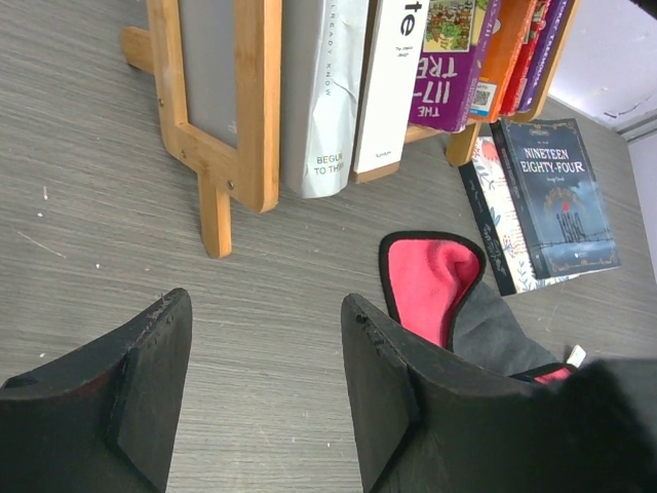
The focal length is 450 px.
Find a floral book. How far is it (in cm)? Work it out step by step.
Pixel: (485, 182)
Edges: (465, 166), (540, 287)
Size in pixels = √((540 - 465)² + (287 - 166)²) = 142 px
Real size ≈ 16.9 cm
Distance from the camera = focal length × real size / size in pixels = 450 × 16.9 / 142 = 53.6 cm
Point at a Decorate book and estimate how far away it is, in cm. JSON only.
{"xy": [542, 151], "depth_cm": 56.8}
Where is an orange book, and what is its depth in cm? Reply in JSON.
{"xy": [488, 113], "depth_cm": 38.5}
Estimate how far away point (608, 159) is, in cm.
72.8
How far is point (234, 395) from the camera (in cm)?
35.3
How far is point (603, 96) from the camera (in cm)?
72.6
